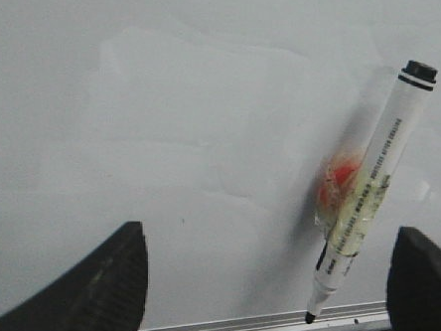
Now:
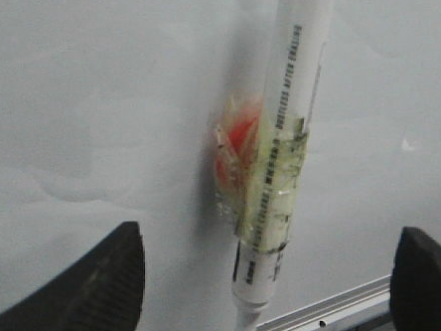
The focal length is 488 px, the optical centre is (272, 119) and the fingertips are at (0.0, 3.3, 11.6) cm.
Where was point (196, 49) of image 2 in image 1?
[327, 116]
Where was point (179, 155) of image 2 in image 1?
[298, 180]
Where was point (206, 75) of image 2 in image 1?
[330, 133]
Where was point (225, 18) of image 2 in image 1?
[350, 101]
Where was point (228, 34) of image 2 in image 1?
[349, 111]
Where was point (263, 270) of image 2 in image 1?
[340, 267]
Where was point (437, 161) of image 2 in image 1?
out of view
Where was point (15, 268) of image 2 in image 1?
[193, 230]
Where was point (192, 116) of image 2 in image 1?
[312, 157]
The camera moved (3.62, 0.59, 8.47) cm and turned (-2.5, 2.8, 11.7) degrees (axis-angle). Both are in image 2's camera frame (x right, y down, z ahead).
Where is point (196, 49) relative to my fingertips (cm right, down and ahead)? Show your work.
In image 1: (327, 116)
Lens distortion: small
Without the rotation = (327, 116) rotated by (2.5, -2.8, -11.7) degrees = (299, 86)
Parallax in x = 299 - 196 = 103 px
Pixels from centre = 299 - 272 = 27 px
Depth = (focal length * move right - pixels from centre * move ahead) / parallax = (488 * 3.62 - 27 * 8.47) / 103 = (1766.56 - 228.69) / 103 = 1537.87 / 103 = 14.9 cm
Right of the camera = (x - centre x) * depth / focal length = (196 - 272) * 14.9 / 488 = -2.3 cm
Down from the camera = (y - centre y) * depth / focal length = (49 - 119) * 14.9 / 488 = -2.1 cm
From the fingertips = (right, down, depth) - fingertips = (-2.3, -2.1, 14.9) - (0.0, 3.3, 11.6) = (-2.3, -5.4, 3.3) cm
Between the fingers? no
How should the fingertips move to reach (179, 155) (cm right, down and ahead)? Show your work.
In image 1: (298, 180)
Lens distortion: small
Without the rotation = (298, 180) rotated by (2.5, -2.8, -11.7) degrees = (284, 154)
Parallax in x = 284 - 179 = 105 px
Pixels from centre = 284 - 272 = 12 px
Depth = (focal length * move right - pixels from centre * move ahead) / parallax = (488 * 3.62 - 12 * 8.47) / 105 = (1766.56 - 101.64) / 105 = 1664.92 / 105 = 15.9 cm
Right of the camera = (x - centre x) * depth / focal length = (179 - 272) * 15.9 / 488 = -3.0 cm
Down from the camera = (y - centre y) * depth / focal length = (155 - 119) * 15.9 / 488 = 1.2 cm
From the fingertips = (right, down, depth) - fingertips = (-3.0, 1.2, 15.9) - (0.0, 3.3, 11.6) = (-3.0, -2.1, 4.3) cm
Between the fingers? no
